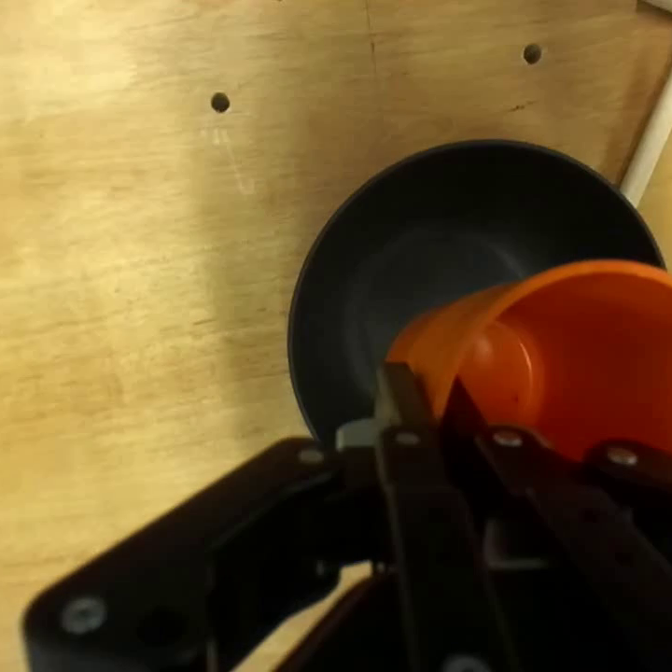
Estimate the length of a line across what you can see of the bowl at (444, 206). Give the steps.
Actual span ≈ 15.5 cm
Edge pixels: (287, 343), (601, 176)
Apparent span = √((601 − 287)² + (343 − 176)²) = 356 px
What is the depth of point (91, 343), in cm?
37.5
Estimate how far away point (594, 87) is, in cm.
35.7
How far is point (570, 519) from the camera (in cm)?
9.6
